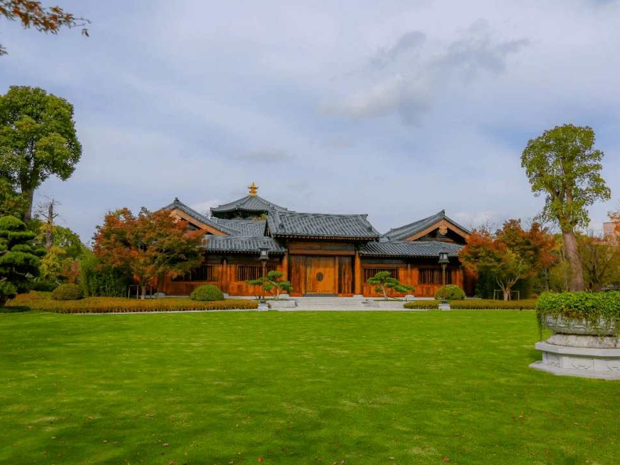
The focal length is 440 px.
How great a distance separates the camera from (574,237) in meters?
26.6

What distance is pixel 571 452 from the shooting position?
3954mm

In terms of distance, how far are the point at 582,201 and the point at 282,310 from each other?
1917cm

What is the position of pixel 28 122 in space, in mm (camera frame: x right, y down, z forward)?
(-18240, -7099, 29310)

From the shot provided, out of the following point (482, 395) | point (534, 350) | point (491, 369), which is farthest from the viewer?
point (534, 350)

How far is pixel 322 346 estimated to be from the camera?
1000 cm

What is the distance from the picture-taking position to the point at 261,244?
27479mm

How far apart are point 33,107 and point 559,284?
3984cm

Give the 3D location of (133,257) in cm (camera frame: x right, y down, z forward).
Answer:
(-841, 117, 2140)

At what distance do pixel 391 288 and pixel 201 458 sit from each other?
2493 cm

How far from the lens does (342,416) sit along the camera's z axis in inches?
192

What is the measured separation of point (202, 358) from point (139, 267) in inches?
573

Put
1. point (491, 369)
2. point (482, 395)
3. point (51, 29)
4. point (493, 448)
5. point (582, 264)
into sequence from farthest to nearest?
point (582, 264) → point (491, 369) → point (482, 395) → point (51, 29) → point (493, 448)

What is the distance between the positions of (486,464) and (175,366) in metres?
5.60

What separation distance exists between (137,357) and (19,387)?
2.54 meters

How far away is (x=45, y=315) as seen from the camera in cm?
1698

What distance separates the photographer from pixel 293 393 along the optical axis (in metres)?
5.86

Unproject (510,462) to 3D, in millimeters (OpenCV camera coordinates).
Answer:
(1717, 1972, 3737)

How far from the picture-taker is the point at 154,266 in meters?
21.9

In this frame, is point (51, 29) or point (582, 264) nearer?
point (51, 29)

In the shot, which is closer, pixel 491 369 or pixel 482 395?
pixel 482 395

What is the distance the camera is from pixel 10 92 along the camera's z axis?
3057 centimetres
